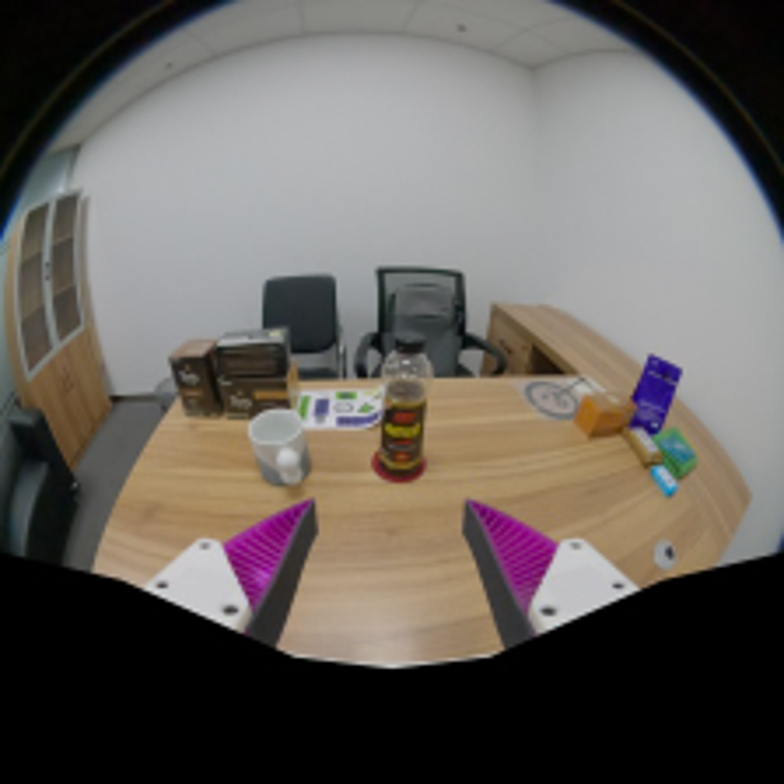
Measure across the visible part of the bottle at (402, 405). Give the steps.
Actual size ≈ 5.3 cm
Endpoints: (387, 404), (425, 407)
Size in pixels = √((425 - 387)² + (407 - 404)²) = 38 px
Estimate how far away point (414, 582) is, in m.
0.328
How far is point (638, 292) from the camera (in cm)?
96.0
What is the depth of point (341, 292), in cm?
166.9
